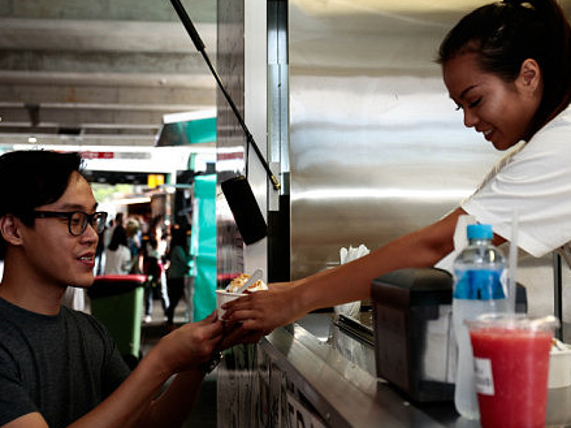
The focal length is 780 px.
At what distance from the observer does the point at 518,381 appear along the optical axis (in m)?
1.02

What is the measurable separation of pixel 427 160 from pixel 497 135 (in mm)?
1729

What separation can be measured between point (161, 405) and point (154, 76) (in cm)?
1236

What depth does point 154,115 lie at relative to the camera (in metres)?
19.7

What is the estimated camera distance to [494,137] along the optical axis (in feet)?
6.21

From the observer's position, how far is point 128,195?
2906 centimetres

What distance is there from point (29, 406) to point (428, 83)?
2547mm

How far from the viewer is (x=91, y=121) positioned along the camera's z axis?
2031cm

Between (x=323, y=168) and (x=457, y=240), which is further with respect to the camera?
(x=323, y=168)

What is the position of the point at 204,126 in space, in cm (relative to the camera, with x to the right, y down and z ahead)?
(-96, -104, 931)

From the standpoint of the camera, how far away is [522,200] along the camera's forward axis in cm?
152

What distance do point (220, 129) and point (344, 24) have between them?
3.10ft

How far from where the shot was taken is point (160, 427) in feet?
6.62

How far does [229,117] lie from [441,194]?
1.04m

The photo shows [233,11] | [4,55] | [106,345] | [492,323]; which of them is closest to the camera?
[492,323]

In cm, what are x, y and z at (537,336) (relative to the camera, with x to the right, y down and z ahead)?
(32, 16, 101)

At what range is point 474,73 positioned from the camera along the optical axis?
1786mm

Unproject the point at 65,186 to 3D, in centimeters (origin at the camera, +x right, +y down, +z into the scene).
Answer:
(-52, -6, 185)

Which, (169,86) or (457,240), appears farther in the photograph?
(169,86)

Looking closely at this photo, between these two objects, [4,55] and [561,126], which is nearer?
[561,126]

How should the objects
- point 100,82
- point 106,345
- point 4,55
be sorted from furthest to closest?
point 100,82 > point 4,55 > point 106,345

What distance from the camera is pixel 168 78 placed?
1569 centimetres

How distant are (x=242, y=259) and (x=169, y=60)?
10.8 metres
